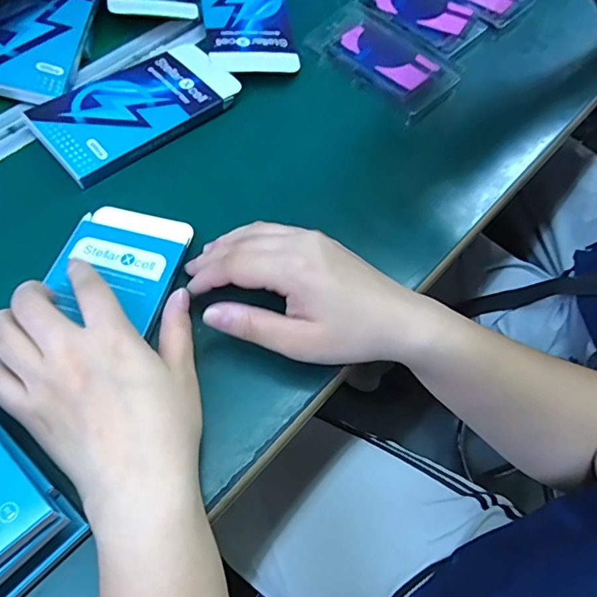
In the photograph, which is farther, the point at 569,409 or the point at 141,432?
the point at 569,409

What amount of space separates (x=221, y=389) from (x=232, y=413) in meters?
0.018

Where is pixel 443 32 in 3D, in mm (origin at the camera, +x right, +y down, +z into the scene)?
(133, -243, 505)

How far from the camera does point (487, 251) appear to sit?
0.676m

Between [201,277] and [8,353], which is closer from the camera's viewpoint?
[8,353]

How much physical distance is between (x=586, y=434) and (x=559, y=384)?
0.133ft

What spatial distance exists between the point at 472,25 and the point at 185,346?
1.426ft

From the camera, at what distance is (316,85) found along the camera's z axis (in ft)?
1.523

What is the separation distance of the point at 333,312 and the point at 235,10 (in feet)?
1.106

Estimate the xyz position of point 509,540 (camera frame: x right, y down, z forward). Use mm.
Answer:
(129, 149, 295)

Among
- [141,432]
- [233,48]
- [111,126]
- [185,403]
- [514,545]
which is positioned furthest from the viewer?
[233,48]

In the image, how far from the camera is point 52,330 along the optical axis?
10.09 inches

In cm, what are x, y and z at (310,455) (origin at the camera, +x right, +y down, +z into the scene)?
(1.2, 16.7, 50.9)

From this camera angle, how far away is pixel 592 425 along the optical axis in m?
0.338

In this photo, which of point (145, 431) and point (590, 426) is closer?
point (145, 431)

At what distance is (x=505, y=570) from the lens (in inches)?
10.71

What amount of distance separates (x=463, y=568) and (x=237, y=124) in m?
0.394

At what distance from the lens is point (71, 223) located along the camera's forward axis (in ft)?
1.166

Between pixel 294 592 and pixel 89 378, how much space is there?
34.7 centimetres

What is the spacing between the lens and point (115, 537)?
0.213 metres

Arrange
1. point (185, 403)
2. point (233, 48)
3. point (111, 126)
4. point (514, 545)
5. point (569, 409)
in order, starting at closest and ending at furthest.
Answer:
point (185, 403), point (514, 545), point (569, 409), point (111, 126), point (233, 48)

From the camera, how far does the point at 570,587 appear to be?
0.234 meters

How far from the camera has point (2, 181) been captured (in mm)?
370
